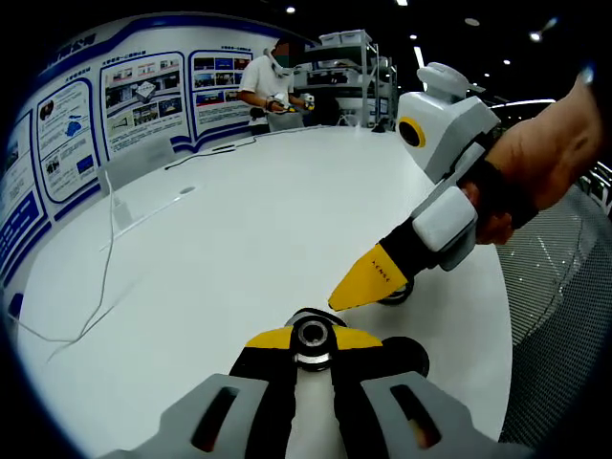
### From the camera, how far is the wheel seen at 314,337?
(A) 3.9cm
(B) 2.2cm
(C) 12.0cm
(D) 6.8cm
(C)

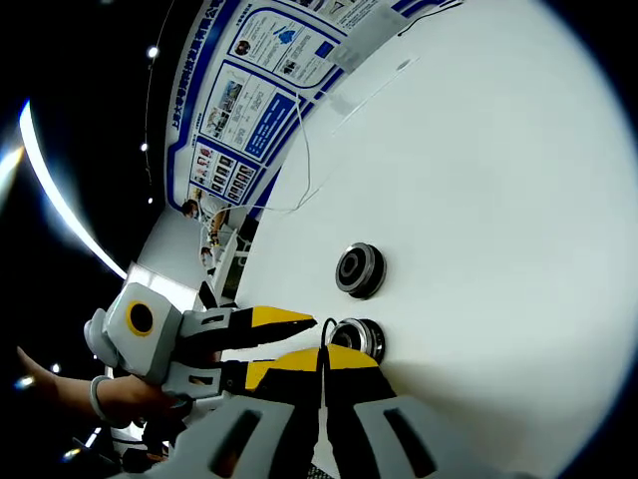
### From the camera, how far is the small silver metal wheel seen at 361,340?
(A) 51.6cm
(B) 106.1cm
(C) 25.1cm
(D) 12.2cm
(D)

